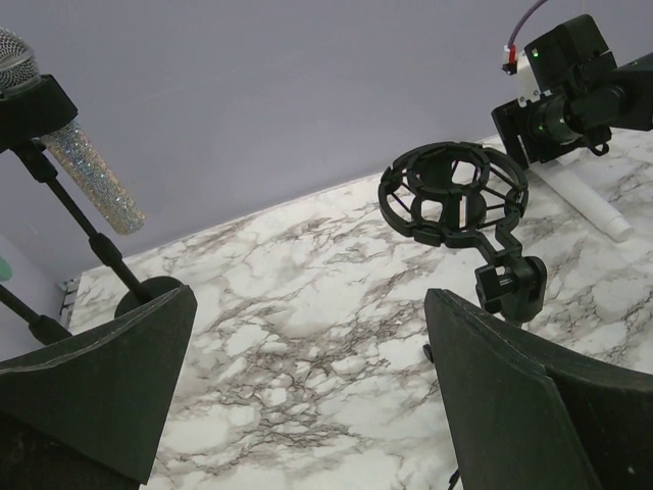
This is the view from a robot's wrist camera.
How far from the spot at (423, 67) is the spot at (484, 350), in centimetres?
62.7 centimetres
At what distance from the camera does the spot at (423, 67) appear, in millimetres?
629 millimetres
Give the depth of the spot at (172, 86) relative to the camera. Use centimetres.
54.8 centimetres
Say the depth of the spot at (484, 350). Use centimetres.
9.7 centimetres
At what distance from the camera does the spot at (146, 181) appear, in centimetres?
62.6 centimetres
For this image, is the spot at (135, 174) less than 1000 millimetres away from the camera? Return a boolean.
True
